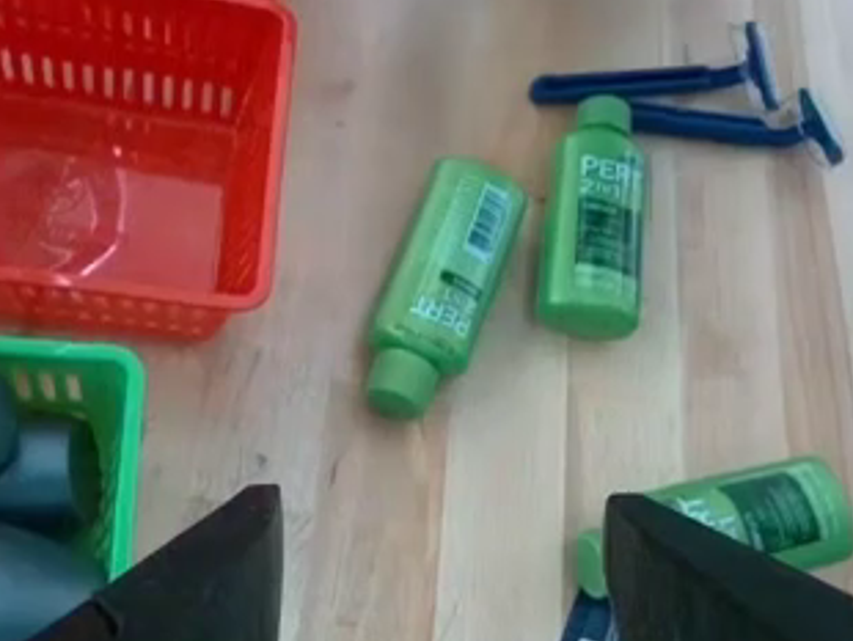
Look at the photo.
[request] Which half of the picture (right or left) would you mask so that the part of the green basket near 72,378 stays visible?
[reply] Right.
[request] For a grab at the centre of this view, which way would the grab be too far relative to the green basket near 72,378, right or left?
[reply] Right.
